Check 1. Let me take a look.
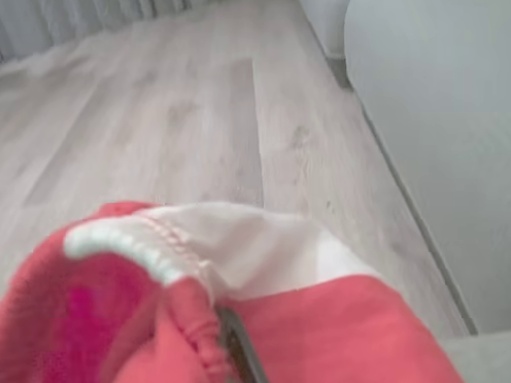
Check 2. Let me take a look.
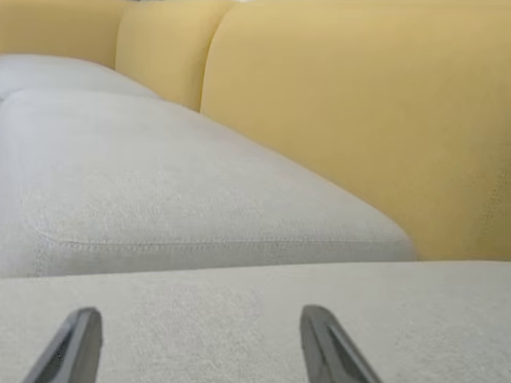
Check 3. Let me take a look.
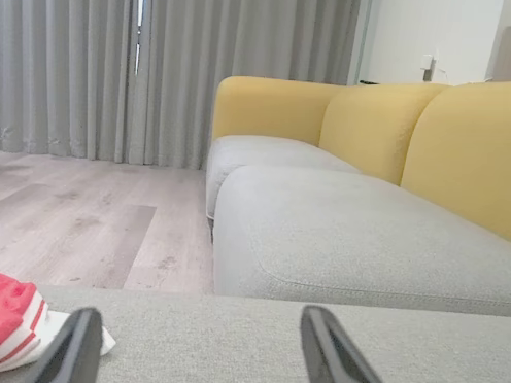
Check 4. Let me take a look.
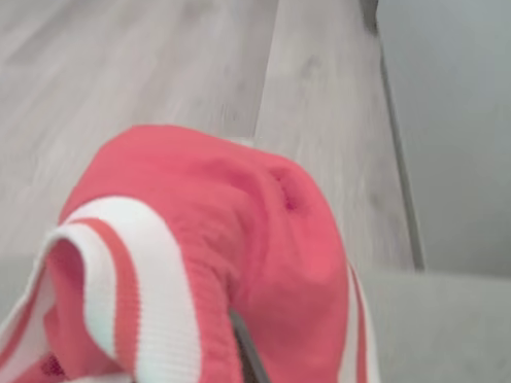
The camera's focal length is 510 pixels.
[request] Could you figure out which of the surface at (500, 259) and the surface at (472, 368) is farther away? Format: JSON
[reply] {"estimate": "surface at (500, 259)"}
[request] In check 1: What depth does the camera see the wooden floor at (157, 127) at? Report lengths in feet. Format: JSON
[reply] {"estimate_ft": 5.8}
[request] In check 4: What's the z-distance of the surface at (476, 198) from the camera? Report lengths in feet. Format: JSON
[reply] {"estimate_ft": 1.8}
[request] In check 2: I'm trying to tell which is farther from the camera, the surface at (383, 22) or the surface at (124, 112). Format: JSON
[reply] {"estimate": "surface at (124, 112)"}
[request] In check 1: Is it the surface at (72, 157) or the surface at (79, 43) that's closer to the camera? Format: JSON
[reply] {"estimate": "surface at (72, 157)"}
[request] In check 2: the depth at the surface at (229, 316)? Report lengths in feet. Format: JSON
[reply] {"estimate_ft": 1.1}
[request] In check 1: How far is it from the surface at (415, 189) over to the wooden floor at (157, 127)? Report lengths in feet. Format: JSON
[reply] {"estimate_ft": 3.7}
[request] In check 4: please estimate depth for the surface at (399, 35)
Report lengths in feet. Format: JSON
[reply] {"estimate_ft": 3.5}
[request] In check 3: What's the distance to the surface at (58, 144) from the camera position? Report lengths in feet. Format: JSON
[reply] {"estimate_ft": 12.2}
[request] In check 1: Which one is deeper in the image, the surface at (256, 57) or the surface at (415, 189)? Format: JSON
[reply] {"estimate": "surface at (256, 57)"}
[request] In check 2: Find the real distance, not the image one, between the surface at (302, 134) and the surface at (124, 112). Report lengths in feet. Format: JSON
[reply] {"estimate_ft": 1.3}
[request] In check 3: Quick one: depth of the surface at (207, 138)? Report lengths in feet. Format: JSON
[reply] {"estimate_ft": 12.6}
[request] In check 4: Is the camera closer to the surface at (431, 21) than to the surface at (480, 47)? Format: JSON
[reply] {"estimate": false}
